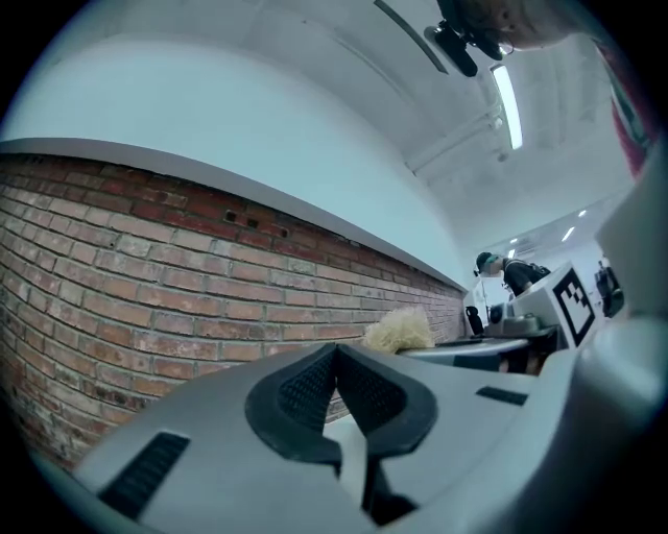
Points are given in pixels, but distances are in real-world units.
Query: What is the direct line distance between the point at (230, 142) and the point at (262, 186)?
Result: 20.4 cm
Query: What depth does the camera see the point at (230, 142) at?
Result: 37.5 cm
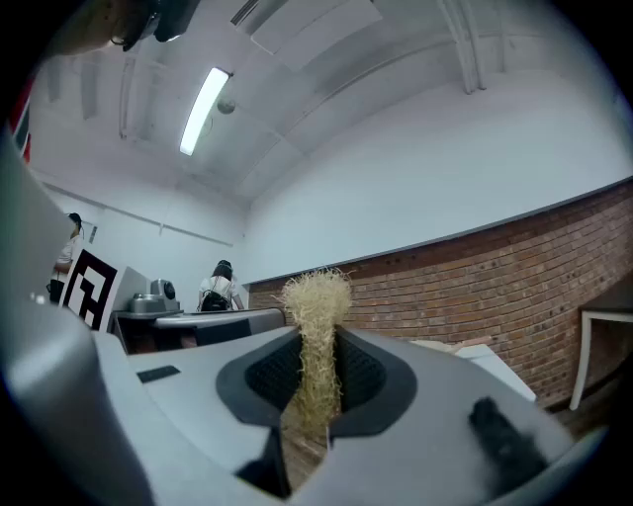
Query: What is the direct line distance between the point at (237, 232) and the point at (302, 307)?
Result: 318.1 cm
Query: What depth does the camera see the point at (302, 307) at?
Result: 10.4 cm
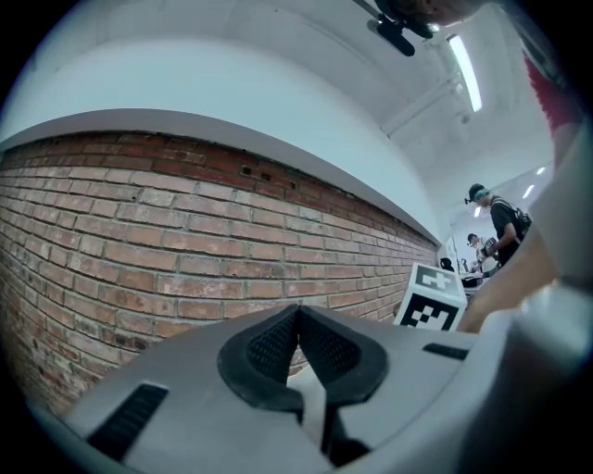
Query: What is the direct line distance between the point at (240, 255) and the point at (280, 350)?
Result: 36.4 cm
Query: What depth does the camera see the point at (240, 255) at?
Result: 40.0 cm
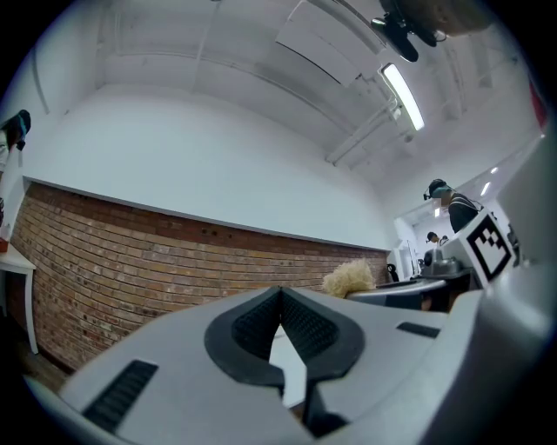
Query: What is the direct line distance between the point at (311, 109) and the point at (239, 169)?
Result: 157.9 cm
Query: What depth does the camera see the point at (326, 146) at?
Result: 215.1 cm
